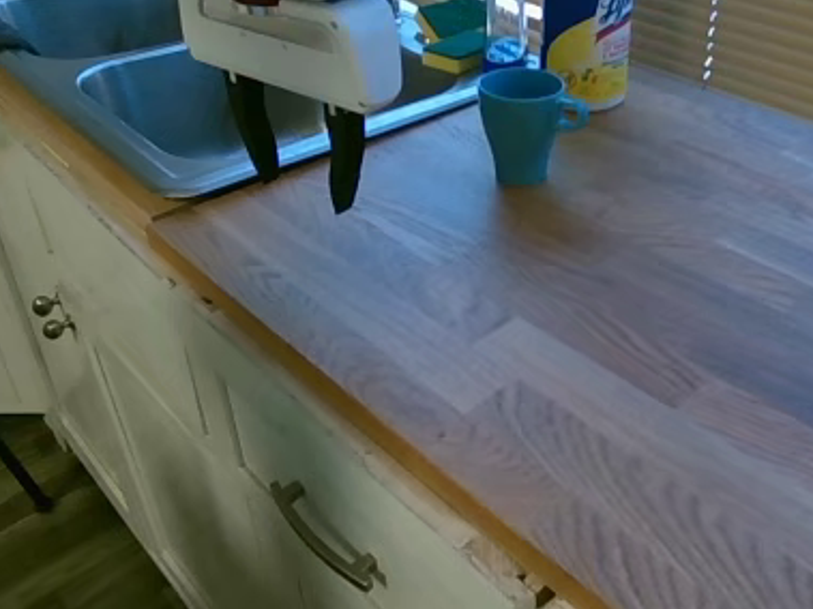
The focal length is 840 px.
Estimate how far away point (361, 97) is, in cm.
56.3
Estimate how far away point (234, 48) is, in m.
0.622
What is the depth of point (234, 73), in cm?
64.7
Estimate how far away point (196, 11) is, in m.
0.630
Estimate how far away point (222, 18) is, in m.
0.617
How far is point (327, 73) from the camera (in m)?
0.574
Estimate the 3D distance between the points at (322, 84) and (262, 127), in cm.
11.5
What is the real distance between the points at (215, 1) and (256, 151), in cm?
12.1
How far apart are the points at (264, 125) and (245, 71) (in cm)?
5.5
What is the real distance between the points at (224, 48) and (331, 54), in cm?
11.7
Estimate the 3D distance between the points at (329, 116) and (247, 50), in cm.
8.0
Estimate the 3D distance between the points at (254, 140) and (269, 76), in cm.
7.7
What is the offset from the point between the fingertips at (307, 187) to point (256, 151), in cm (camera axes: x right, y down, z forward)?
-4.1, -2.9, 0.0
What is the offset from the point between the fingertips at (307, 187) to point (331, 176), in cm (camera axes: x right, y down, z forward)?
2.9, -0.6, -4.3
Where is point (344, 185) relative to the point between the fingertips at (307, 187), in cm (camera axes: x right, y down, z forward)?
3.8, 0.0, -3.9
